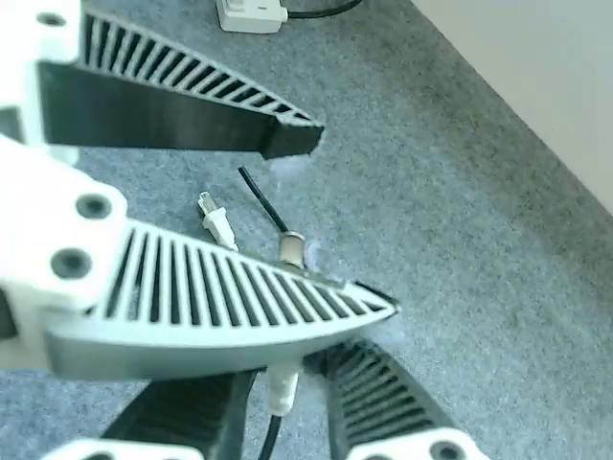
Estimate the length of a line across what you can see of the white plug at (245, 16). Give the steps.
Actual size ~ 5.5 cm
Edges: (218, 16), (287, 16)
Size in the image = 287 - 218 = 69 px
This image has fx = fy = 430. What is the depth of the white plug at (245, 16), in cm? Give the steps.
Distance = focal length * actual size / size in the image = 430 * 5.5 / 69 = 34.3 cm
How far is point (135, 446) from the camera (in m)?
0.071
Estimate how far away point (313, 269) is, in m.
0.326
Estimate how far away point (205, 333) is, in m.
0.070
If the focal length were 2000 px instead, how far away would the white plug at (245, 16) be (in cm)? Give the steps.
Distance = focal length * actual size / size in the image = 2000 * 5.5 / 69 = 159.4 cm
